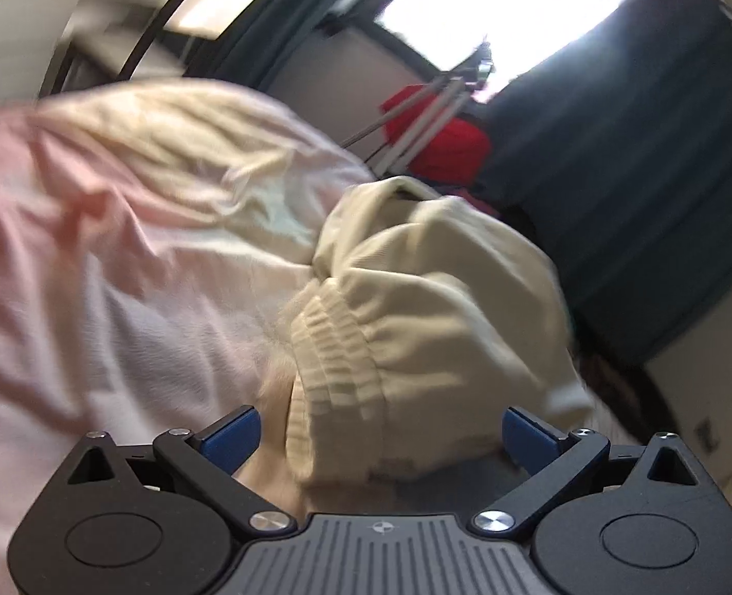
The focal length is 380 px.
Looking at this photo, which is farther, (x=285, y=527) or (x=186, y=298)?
(x=186, y=298)

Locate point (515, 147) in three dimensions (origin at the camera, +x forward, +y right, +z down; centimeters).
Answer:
(138.2, 58.9, -60.6)

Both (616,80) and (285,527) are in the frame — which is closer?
(285,527)

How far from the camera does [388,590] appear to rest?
4.5 centimetres

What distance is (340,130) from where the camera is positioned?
1.60m

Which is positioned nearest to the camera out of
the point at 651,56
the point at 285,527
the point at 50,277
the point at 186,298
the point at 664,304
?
the point at 285,527

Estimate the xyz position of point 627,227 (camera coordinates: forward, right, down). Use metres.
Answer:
(1.451, 1.184, -0.338)

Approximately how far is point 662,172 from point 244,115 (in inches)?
68.40

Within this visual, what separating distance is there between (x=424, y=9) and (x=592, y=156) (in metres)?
0.99

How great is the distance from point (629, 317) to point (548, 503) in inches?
80.30

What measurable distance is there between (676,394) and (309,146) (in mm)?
2086

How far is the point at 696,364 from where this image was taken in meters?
1.46

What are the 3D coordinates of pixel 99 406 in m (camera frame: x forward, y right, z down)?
(0.118, -0.103, 0.040)

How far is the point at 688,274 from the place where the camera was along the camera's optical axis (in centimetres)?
146.0

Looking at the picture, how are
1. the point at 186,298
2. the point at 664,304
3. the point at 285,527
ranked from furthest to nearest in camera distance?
the point at 664,304 > the point at 186,298 > the point at 285,527

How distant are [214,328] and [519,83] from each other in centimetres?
155.1

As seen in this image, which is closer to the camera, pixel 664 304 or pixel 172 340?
pixel 172 340

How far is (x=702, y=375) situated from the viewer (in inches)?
54.70

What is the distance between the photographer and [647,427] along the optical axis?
1.06m

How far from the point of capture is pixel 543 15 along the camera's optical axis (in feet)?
4.01

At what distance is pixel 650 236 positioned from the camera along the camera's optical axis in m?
1.41

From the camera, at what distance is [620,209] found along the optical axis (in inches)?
56.03

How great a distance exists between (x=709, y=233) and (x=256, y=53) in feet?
7.48
